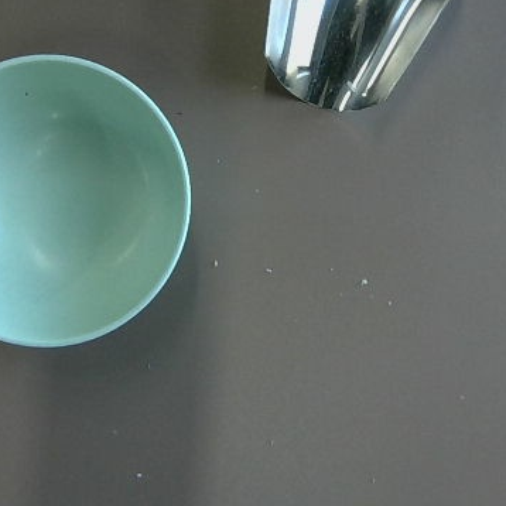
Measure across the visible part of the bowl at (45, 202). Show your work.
Real size ≈ 13.6 cm
Edges: (45, 54), (45, 345)
Apparent size = 345 - 54 = 291 px
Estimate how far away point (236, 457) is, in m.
0.352
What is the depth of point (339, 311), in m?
0.353
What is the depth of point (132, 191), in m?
0.353
